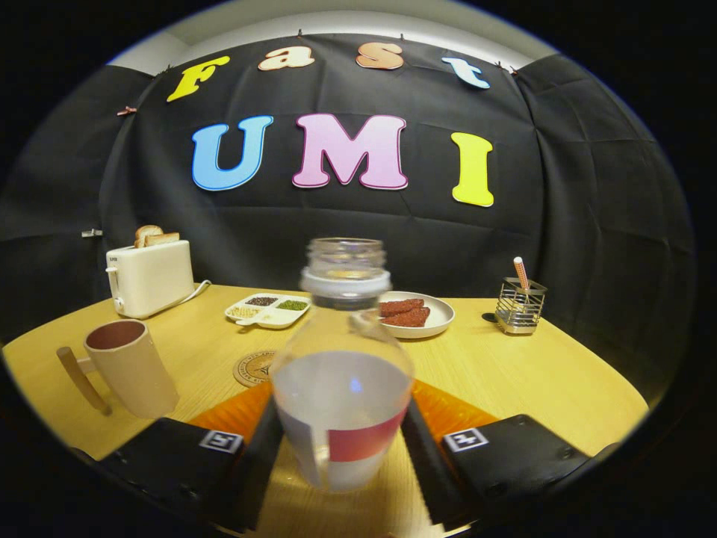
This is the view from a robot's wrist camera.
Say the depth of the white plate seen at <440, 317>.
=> Relative to the camera, the white plate seen at <440, 317> sits at a depth of 43 cm.
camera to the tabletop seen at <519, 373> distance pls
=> The depth of the tabletop seen at <519, 373> is 24 cm.
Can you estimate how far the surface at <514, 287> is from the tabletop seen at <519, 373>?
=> Measured in 3D, the distance from the tabletop seen at <519, 373> to the surface at <514, 287> is 18 cm.
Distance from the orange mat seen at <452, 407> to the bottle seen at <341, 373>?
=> The estimated distance from the orange mat seen at <452, 407> to the bottle seen at <341, 373> is 6 cm.
